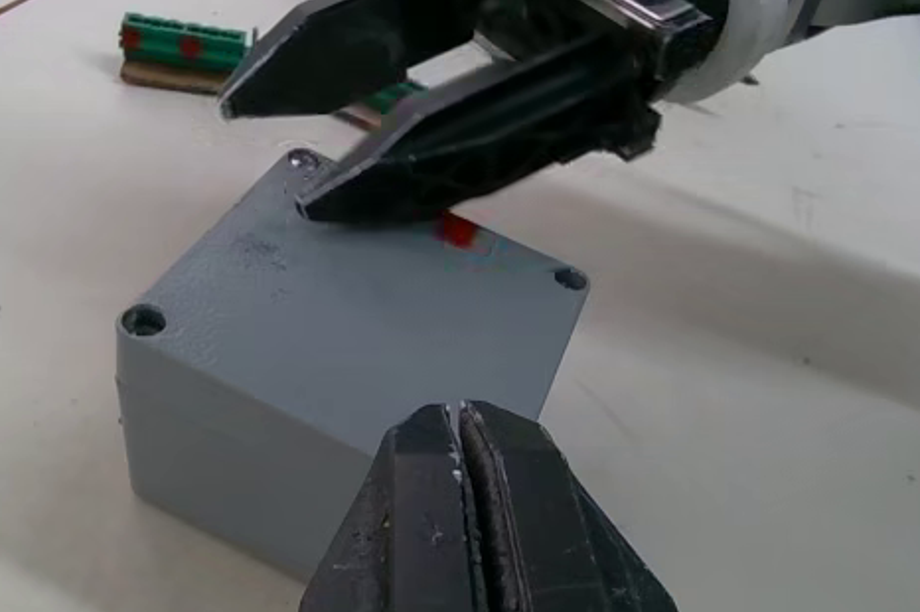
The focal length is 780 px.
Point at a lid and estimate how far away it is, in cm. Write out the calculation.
Location: (344, 301)
Edge pixels: (199, 241), (546, 394)
Apparent span = sqrt((546 - 199)**2 + (394 - 241)**2) = 379 px
Real span ~ 7.1 cm
Distance from the camera = focal length * real span / apparent span = 780 * 7.1 / 379 = 14.6 cm
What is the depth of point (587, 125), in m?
0.167
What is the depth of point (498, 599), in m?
0.064
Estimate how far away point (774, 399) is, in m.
0.245
